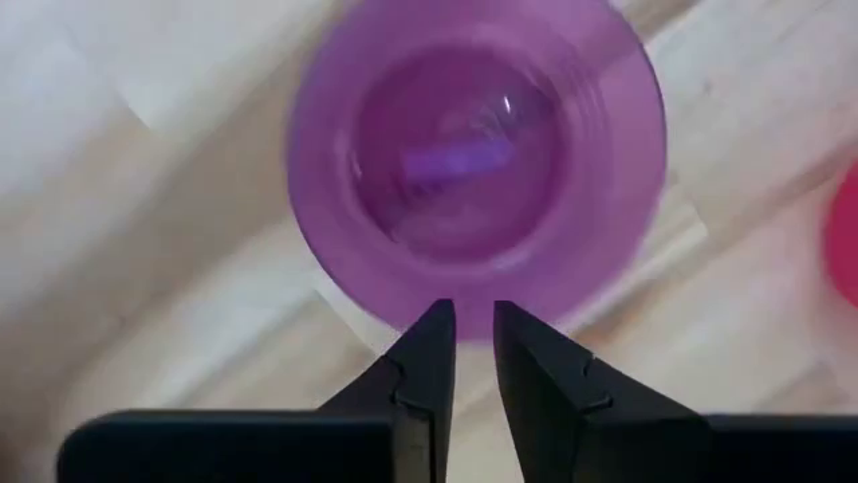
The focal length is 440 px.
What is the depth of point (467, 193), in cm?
18.5
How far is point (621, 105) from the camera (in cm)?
18.3
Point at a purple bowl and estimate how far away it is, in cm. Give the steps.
Location: (477, 152)
Edge pixels: (288, 169), (664, 169)
Apparent size = 664 − 288 = 376 px
Physical size ≈ 16.2 cm
Depth = focal length × physical size ÷ apparent size = 440 × 16.2 ÷ 376 = 19.0 cm
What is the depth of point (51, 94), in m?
0.159
